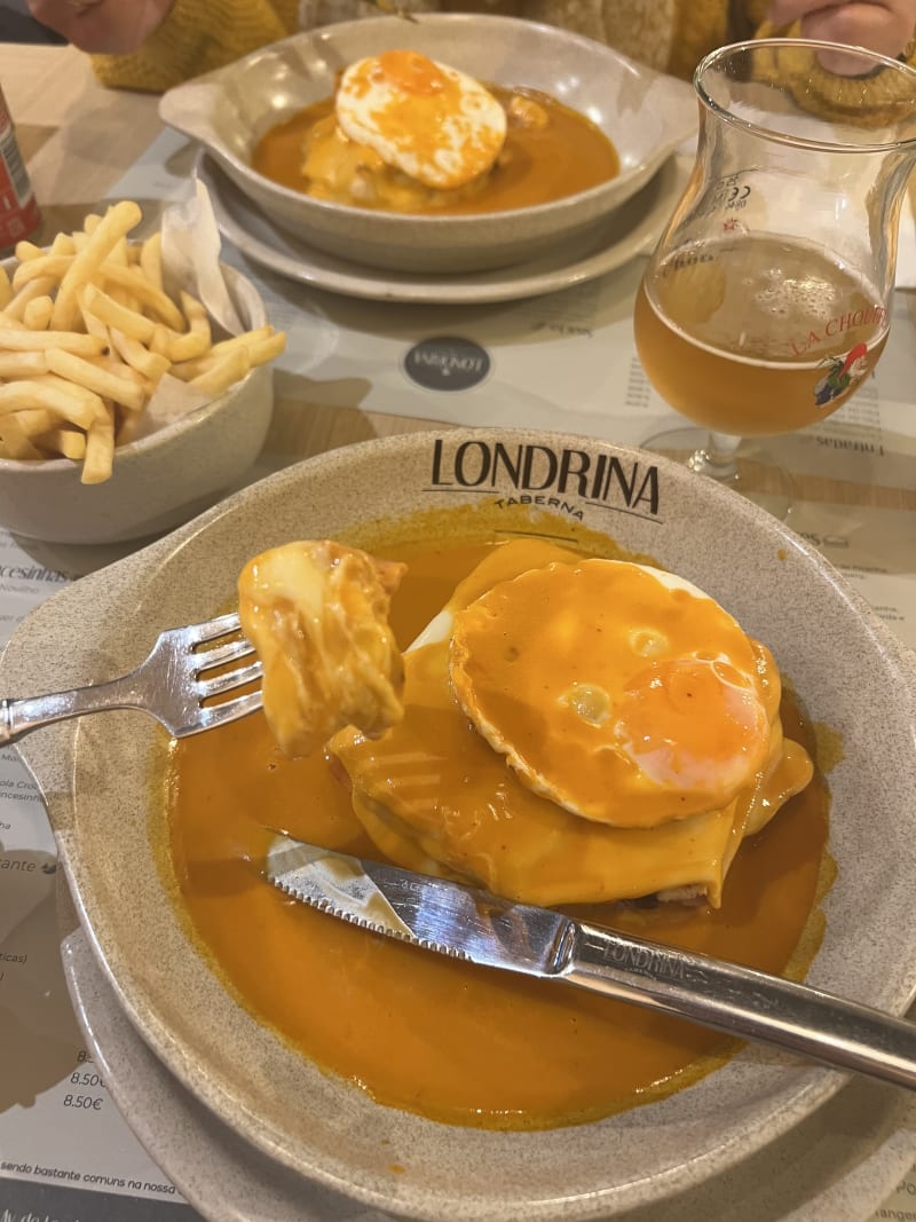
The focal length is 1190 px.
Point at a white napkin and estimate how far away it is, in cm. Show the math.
Pixel: (200, 285)
Edges: (171, 422), (205, 187)
Apparent size = √((205 - 171)² + (422 - 187)²) = 237 px
True size ≈ 9.1 cm
Distance = focal length · true size / apparent size = 1190 · 9.1 / 237 = 45.7 cm
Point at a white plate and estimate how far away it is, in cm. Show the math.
Pixel: (443, 288)
Edges: (223, 236), (648, 247)
Apparent size = √((648 - 223)² + (247 - 236)²) = 425 px
True size ≈ 19.4 cm
Distance = focal length · true size / apparent size = 1190 · 19.4 / 425 = 54.3 cm
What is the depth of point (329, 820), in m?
0.363
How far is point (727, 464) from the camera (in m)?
0.472
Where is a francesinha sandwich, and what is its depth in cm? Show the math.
Pixel: (569, 734)
Edges: (271, 719), (804, 749)
Apparent size = √((804 - 271)² + (749 - 719)²) = 534 px
True size ≈ 15.5 cm
Distance = focal length · true size / apparent size = 1190 · 15.5 / 534 = 34.5 cm
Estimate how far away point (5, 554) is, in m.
0.445
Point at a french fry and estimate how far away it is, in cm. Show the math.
Pixel: (93, 259)
Edges: (52, 325), (129, 199)
Apparent size = √((129 - 52)² + (325 - 199)²) = 148 px
True size ≈ 5.3 cm
Distance = focal length · true size / apparent size = 1190 · 5.3 / 148 = 42.6 cm
